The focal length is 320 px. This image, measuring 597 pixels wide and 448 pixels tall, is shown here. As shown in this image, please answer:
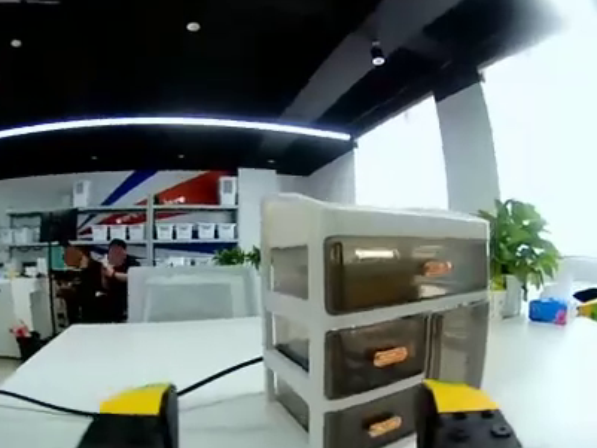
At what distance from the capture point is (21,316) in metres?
2.07

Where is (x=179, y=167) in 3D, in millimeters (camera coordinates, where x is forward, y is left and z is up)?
(5053, 2020, 1002)

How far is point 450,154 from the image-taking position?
9.065ft

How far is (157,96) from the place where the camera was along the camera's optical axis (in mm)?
3304

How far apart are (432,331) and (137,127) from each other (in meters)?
4.66

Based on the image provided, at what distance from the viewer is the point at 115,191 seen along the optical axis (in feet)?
15.04

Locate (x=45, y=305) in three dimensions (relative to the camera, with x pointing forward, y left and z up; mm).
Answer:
(2555, 2810, -828)

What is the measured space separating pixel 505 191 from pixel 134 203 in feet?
16.63

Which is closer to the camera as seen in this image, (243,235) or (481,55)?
(481,55)

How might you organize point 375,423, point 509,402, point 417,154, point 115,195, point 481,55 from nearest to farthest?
1. point 375,423
2. point 509,402
3. point 481,55
4. point 417,154
5. point 115,195

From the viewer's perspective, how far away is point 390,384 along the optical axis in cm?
24.3

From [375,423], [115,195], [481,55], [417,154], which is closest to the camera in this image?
[375,423]

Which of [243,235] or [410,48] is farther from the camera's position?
[243,235]

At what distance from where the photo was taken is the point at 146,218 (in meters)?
4.70

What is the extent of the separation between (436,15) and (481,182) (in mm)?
1459

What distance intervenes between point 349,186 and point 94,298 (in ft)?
12.39

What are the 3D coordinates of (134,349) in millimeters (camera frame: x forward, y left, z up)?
(573, 355, -264)

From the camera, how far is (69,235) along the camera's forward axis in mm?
2825

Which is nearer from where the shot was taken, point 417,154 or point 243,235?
point 417,154

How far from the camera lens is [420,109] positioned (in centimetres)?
315.2

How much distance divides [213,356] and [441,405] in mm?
565

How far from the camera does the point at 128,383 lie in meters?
0.39

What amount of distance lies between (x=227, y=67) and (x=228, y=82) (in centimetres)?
28.5
